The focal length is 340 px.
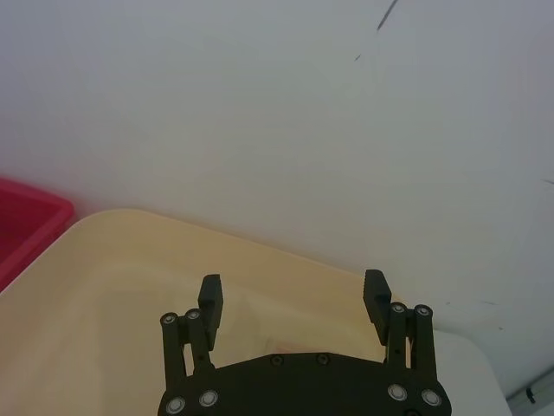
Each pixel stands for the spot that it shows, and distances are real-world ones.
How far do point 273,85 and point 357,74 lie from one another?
0.221 feet

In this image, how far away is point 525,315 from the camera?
384mm

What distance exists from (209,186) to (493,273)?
12.19 inches

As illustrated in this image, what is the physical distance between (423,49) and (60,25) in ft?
0.94

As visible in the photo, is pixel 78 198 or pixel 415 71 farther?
pixel 78 198

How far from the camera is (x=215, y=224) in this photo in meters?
0.37

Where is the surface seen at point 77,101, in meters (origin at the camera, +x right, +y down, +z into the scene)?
(-0.186, -0.098, 0.312)

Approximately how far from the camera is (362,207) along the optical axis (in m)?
0.33

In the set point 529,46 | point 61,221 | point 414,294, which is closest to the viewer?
point 529,46

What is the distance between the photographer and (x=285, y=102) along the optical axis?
11.12 inches

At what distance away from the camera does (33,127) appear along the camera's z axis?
0.34 m

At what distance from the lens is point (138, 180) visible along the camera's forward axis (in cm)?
35.2

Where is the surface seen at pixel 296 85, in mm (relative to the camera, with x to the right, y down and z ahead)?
(14, -99, 273)

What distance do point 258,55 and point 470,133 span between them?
18.4 cm

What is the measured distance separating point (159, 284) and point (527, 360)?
1.508 feet

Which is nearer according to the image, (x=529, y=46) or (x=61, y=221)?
(x=529, y=46)

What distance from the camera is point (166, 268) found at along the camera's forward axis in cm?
36.3

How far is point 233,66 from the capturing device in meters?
0.27

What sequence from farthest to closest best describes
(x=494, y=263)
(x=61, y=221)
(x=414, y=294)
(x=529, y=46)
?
(x=414, y=294)
(x=494, y=263)
(x=61, y=221)
(x=529, y=46)

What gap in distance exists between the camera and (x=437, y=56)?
251 millimetres

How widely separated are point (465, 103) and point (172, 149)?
0.26 metres

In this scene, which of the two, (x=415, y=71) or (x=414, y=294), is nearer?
(x=415, y=71)

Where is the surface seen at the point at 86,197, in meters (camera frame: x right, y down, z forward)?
(-0.216, -0.012, 0.378)
